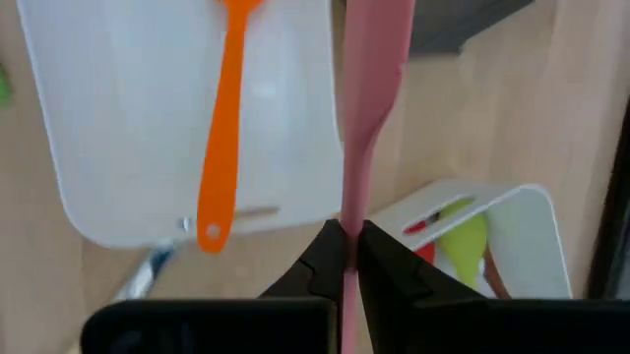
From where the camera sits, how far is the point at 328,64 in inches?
9.05

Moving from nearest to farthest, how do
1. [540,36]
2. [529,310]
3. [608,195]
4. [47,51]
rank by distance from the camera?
[529,310], [47,51], [540,36], [608,195]

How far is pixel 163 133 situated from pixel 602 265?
449mm

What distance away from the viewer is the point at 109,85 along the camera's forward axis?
0.199 meters

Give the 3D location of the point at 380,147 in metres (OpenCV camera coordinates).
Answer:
(0.052, -0.025, 0.257)

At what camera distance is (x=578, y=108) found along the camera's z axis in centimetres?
30.2

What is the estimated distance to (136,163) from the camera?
8.27 inches

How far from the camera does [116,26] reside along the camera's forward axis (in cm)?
19.5

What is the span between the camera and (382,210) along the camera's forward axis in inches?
10.46

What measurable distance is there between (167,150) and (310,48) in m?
0.122

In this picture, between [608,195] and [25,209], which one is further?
[608,195]

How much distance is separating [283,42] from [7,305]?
0.253 m

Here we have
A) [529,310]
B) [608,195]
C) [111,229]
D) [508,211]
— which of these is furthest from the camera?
[608,195]

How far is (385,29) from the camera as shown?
6.3 centimetres

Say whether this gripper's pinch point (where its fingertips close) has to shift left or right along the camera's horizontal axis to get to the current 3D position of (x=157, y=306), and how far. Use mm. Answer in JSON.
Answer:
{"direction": "left", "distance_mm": 28}

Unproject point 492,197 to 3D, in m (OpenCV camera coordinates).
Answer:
(0.118, 0.013, 0.211)

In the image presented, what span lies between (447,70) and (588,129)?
6.73 inches

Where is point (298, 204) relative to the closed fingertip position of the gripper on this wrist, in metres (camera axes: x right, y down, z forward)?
(-0.021, -0.003, 0.079)

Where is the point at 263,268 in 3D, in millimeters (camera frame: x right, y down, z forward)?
(-41, 71, 247)

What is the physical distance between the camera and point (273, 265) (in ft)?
0.816

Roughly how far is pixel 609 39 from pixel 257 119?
0.339m

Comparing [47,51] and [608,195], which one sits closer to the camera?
[47,51]

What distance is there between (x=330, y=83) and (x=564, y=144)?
0.803 ft

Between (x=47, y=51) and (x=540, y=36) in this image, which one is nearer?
(x=47, y=51)

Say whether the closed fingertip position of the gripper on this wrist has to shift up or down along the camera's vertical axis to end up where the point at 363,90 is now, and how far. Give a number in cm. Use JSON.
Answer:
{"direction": "up", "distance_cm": 3.8}

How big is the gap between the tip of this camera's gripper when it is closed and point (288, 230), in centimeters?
14.4

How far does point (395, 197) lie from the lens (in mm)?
268
